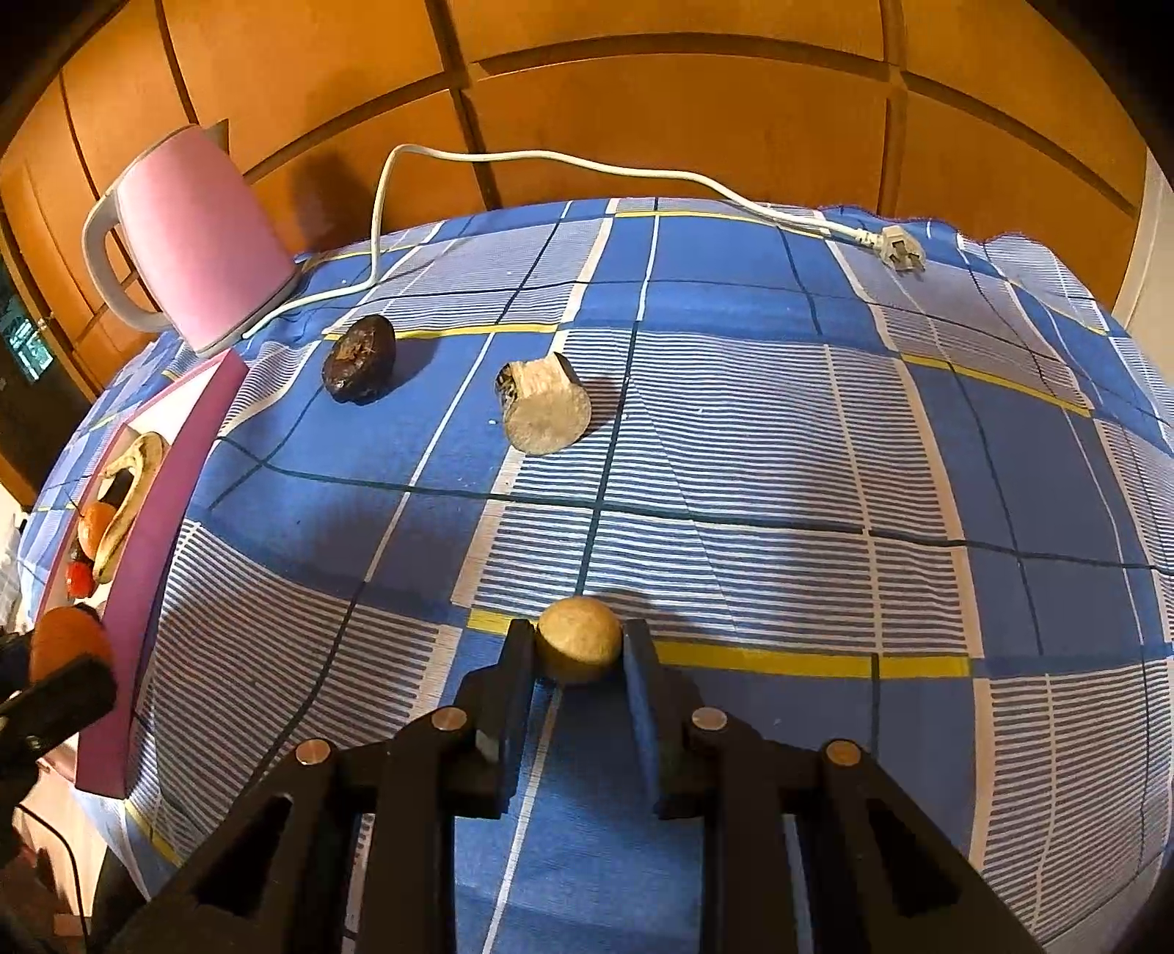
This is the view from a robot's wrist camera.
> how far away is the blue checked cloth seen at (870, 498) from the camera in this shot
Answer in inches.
5
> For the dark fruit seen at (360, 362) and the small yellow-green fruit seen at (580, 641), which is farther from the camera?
dark fruit
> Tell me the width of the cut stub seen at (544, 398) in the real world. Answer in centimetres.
3
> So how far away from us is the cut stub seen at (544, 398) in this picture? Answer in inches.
6
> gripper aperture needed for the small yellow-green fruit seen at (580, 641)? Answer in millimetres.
21
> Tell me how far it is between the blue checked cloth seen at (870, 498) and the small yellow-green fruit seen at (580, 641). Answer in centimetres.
11
